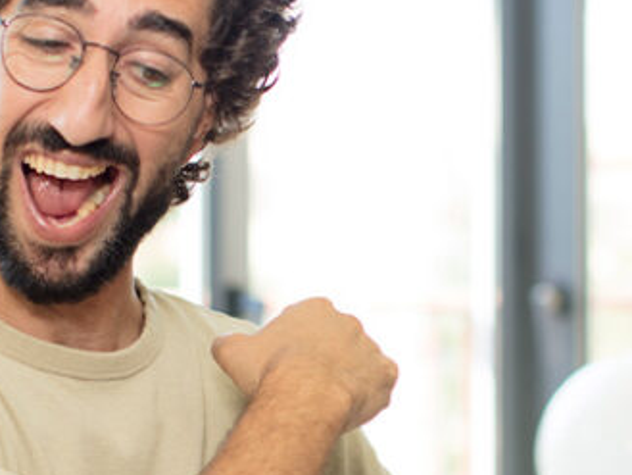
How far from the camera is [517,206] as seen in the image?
13.7 ft

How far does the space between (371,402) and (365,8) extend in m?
2.74

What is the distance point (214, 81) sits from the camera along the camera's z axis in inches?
62.0

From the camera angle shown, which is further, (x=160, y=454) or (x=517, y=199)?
(x=517, y=199)

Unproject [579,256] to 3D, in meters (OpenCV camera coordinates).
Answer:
(0.50, 0.04, 4.15)

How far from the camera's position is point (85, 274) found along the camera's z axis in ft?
4.88

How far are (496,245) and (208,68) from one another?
2.63 meters

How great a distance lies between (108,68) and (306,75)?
2.58 metres

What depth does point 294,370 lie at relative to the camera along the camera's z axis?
56.8 inches

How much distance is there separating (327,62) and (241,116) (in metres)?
2.43

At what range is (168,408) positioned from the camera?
1.53m

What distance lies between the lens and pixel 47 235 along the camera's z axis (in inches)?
57.8

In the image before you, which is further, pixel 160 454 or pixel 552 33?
pixel 552 33

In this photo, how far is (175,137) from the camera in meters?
1.54

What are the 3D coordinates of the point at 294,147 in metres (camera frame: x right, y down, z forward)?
(-0.04, -0.16, 4.00)

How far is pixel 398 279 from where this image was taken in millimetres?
4262

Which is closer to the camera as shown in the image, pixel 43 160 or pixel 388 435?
pixel 43 160

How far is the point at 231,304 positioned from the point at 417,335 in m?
0.77

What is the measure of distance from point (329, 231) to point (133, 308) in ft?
8.40

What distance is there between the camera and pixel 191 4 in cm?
155

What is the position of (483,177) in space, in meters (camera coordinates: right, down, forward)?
(0.32, -0.11, 4.20)
